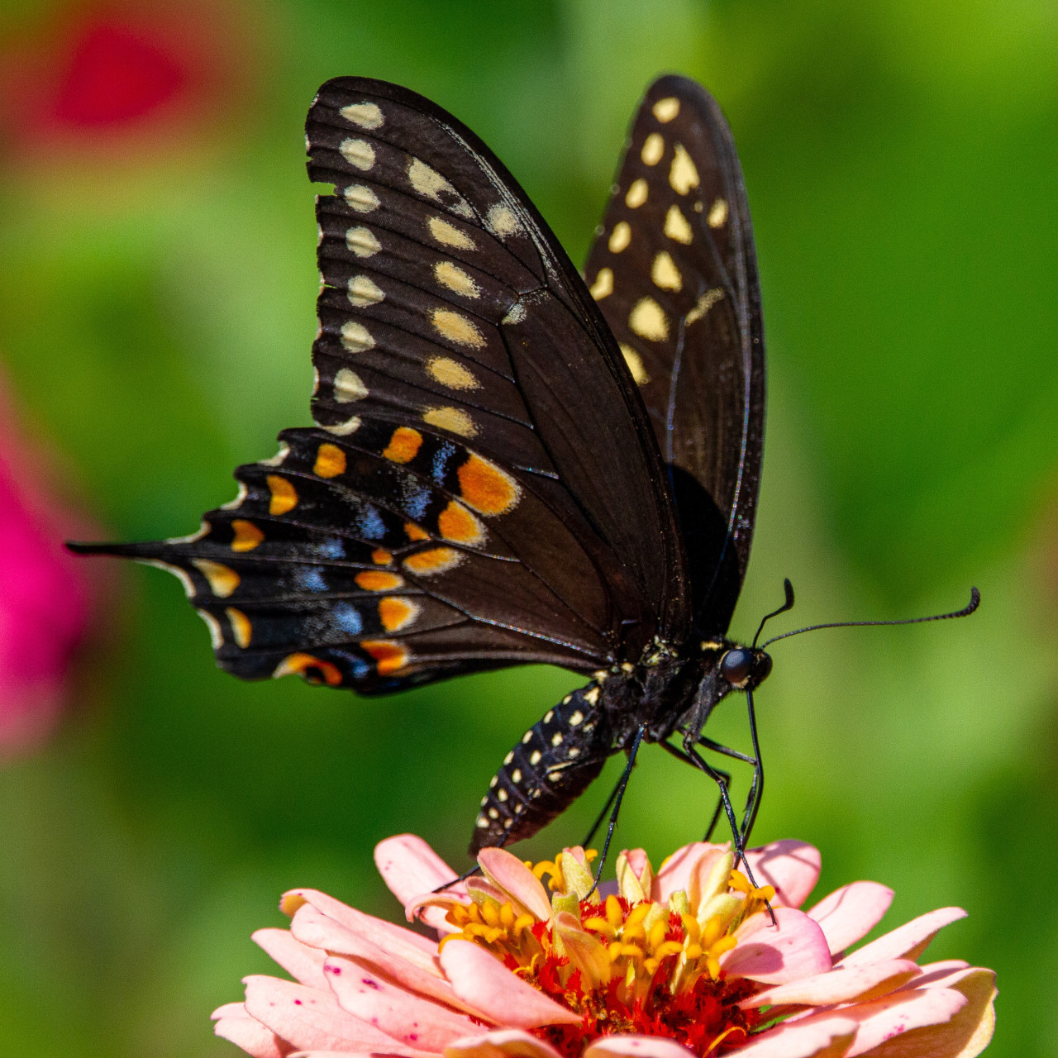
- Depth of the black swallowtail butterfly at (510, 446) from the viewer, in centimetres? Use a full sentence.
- The camera sees the black swallowtail butterfly at (510, 446) at a depth of 14.5 cm.
